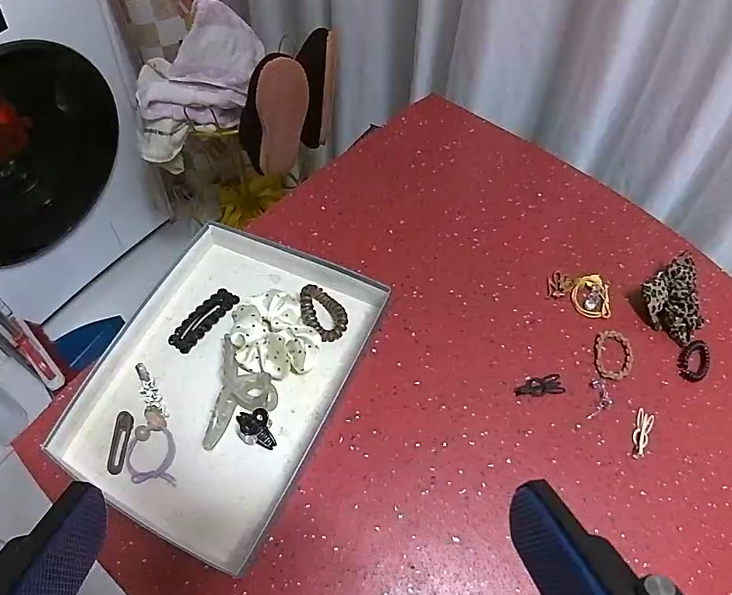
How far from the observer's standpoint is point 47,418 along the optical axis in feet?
1.268

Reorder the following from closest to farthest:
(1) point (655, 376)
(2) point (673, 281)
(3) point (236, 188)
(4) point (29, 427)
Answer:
(4) point (29, 427)
(1) point (655, 376)
(2) point (673, 281)
(3) point (236, 188)

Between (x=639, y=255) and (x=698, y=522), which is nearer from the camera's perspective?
(x=698, y=522)

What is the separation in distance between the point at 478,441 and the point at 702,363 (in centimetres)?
32.0

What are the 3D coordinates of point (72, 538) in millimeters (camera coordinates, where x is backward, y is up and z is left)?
(-79, -50, 61)

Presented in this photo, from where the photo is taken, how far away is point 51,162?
0.825 meters

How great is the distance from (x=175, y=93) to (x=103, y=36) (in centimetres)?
26.0

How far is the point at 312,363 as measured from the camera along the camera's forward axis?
43.1 cm

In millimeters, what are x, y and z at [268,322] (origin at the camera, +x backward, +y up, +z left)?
(-445, -23, 91)

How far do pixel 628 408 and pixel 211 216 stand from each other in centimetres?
115.0

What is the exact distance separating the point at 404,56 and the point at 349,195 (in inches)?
17.53

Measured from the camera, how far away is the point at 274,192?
1.262 m

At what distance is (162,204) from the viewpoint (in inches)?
47.30

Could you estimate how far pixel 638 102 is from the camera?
609 millimetres

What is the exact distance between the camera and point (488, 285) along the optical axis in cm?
51.6

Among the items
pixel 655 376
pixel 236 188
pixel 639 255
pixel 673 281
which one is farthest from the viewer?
pixel 236 188

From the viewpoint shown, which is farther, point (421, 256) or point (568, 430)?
point (421, 256)

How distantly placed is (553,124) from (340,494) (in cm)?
67.8

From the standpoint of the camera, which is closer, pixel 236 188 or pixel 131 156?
pixel 131 156

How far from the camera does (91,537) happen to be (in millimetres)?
87

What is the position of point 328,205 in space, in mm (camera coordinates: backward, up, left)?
(-568, 109, 43)

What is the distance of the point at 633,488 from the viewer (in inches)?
15.40

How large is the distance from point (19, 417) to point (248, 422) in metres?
0.885
